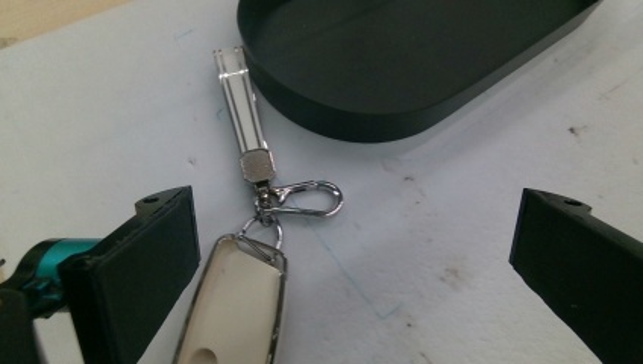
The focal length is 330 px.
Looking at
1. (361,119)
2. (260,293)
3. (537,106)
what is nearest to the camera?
(260,293)

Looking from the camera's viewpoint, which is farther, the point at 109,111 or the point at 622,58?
the point at 622,58

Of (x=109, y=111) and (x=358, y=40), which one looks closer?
(x=109, y=111)

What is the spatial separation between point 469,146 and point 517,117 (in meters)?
0.042

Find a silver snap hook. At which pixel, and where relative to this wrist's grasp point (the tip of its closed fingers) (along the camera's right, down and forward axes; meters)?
(304, 199), offset (-0.019, 0.003, 0.065)

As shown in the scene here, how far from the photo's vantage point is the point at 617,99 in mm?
217

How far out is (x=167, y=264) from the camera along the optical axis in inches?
3.06

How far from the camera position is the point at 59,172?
0.174 metres

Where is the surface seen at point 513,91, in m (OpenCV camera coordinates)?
(0.127, -0.059, 0.214)

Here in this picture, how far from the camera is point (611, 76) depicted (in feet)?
0.737

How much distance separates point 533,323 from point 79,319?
183 mm

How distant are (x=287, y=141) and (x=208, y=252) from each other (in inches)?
2.91

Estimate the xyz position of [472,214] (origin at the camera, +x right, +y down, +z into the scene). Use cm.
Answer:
(8.3, 1.8, 17.9)

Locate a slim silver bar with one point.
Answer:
[241,114]

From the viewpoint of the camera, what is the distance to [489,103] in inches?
8.23

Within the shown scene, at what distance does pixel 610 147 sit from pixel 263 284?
8.75 inches

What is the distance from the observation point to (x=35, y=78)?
196mm

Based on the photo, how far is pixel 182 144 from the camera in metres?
0.185

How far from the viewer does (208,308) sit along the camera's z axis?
0.140 m
